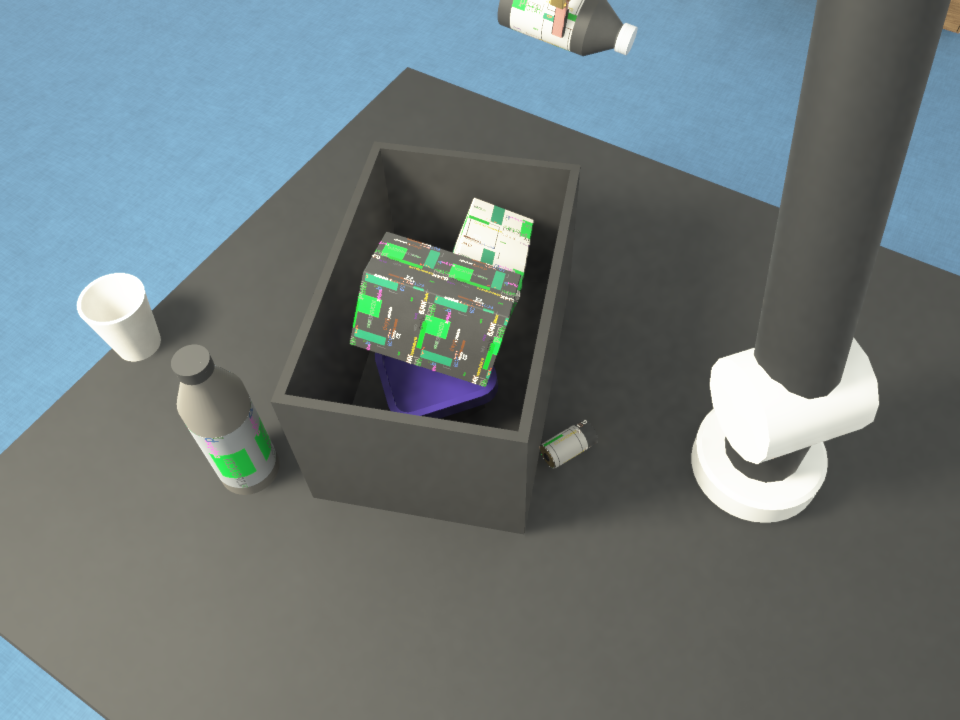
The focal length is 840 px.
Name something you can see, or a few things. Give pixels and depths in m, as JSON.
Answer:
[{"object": "cup", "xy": [114, 304], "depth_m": 0.871}, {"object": "bottle", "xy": [582, 25], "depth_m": 0.876}]

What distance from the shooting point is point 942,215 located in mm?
1919

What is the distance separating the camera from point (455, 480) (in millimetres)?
695

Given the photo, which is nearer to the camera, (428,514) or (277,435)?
(428,514)

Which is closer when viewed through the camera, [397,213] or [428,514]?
[428,514]

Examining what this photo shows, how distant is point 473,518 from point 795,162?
403mm

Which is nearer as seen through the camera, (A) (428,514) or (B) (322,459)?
(B) (322,459)

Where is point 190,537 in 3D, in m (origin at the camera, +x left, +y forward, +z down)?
(0.264, 0.767, 0.162)

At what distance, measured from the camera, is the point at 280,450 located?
32.10 inches

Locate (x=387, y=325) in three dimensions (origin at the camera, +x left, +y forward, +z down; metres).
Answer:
(0.076, 0.688, -0.028)

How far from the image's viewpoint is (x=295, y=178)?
1.030 metres

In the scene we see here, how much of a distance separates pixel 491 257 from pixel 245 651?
399 mm

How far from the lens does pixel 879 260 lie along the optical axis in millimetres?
928

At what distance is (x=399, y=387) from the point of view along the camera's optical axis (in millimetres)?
781

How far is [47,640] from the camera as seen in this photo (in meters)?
0.717

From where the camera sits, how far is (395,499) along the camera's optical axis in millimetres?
751

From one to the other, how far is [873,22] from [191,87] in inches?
84.41

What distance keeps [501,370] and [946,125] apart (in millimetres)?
1780
